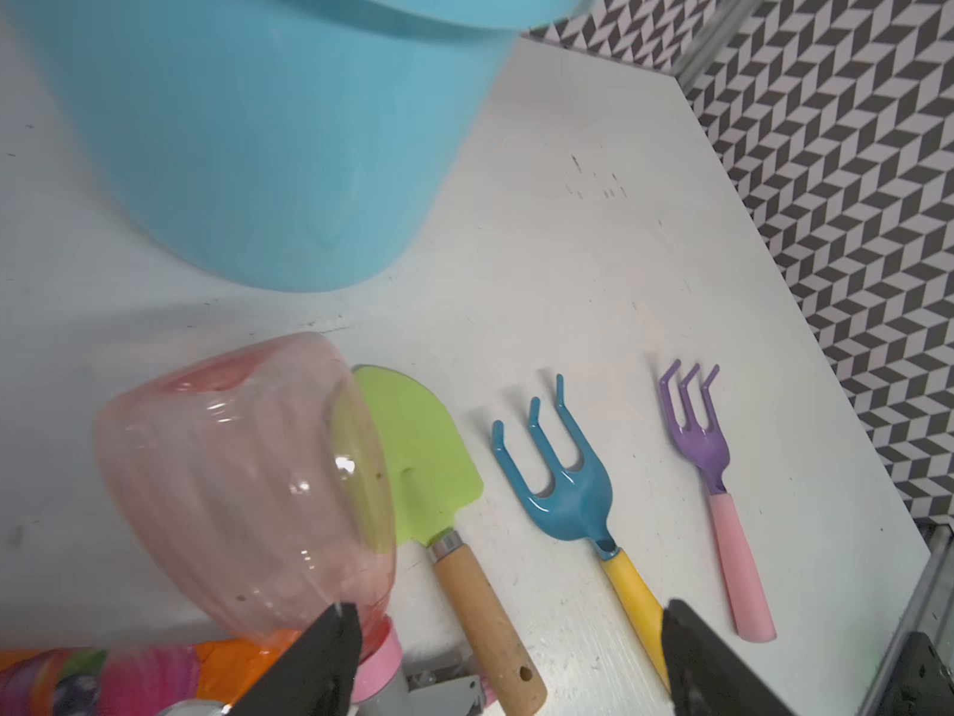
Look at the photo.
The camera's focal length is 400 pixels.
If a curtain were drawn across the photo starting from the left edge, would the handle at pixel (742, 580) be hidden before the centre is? No.
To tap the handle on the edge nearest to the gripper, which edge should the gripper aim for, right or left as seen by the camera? Left.
